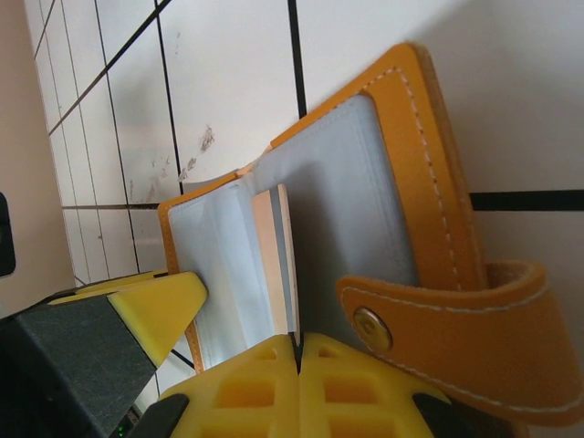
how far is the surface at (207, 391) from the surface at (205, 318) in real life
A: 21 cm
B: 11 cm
B
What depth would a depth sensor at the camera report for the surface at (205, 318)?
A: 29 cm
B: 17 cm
B
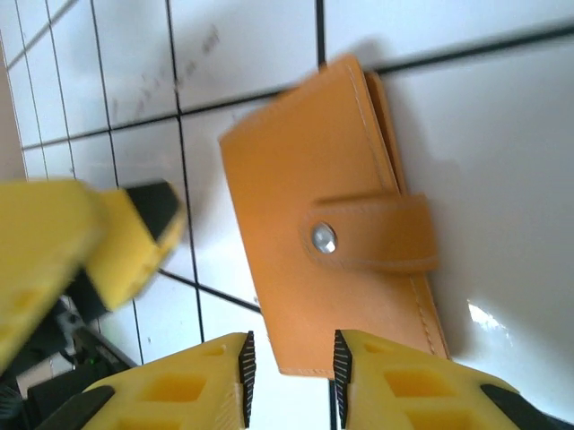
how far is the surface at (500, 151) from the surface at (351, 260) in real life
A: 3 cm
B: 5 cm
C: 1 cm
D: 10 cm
B
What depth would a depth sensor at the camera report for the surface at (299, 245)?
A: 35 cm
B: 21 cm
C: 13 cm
C
